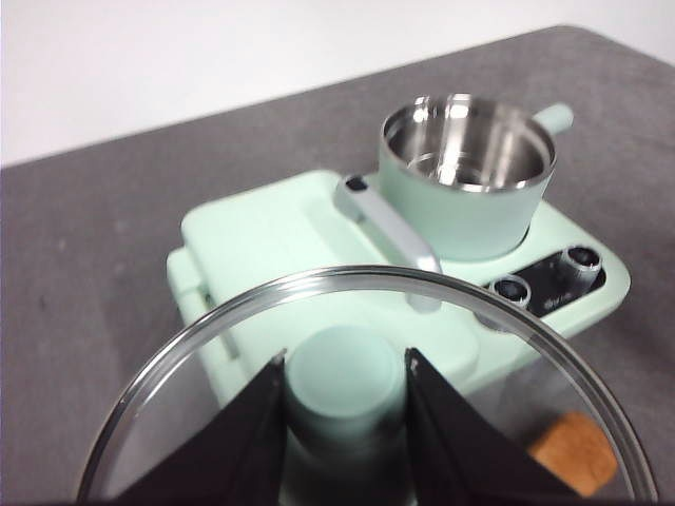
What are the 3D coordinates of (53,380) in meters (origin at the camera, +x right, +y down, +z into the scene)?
(-0.253, 0.109, 0.416)

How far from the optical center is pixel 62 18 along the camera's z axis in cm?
56.3

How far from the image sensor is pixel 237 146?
26.52 inches

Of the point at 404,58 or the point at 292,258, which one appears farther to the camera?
the point at 404,58

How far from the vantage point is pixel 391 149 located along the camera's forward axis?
0.454m

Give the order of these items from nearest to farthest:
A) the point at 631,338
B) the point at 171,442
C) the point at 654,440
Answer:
the point at 171,442 < the point at 654,440 < the point at 631,338

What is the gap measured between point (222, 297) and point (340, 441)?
285 millimetres

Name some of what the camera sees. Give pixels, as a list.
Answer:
- glass lid [211,348]

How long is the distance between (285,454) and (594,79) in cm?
90.5

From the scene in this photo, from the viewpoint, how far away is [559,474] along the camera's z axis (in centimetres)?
15.0

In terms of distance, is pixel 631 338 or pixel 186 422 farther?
pixel 631 338

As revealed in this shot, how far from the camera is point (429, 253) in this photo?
355 mm

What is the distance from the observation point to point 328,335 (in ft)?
0.392

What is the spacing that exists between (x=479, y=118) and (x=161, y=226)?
37.0 cm

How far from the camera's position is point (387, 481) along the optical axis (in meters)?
0.112

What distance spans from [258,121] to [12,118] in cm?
31.4

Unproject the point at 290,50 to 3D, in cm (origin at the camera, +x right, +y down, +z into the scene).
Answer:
(-8.4, -31.2, 73.7)

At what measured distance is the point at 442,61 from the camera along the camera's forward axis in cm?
86.3
